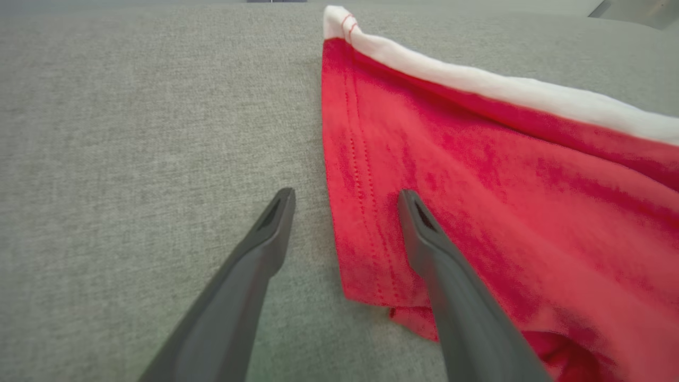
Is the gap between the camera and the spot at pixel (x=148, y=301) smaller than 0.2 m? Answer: yes
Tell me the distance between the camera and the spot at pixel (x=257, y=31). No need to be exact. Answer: The camera is 0.17 m from the spot at pixel (x=257, y=31).
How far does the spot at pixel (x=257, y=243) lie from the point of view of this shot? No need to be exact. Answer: Depth: 0.08 m.
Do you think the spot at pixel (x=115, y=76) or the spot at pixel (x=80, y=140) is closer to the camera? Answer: Looks like the spot at pixel (x=80, y=140).
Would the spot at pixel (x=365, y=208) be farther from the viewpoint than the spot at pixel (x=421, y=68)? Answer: no
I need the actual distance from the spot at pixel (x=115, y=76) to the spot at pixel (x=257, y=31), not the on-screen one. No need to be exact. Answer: approx 0.08 m
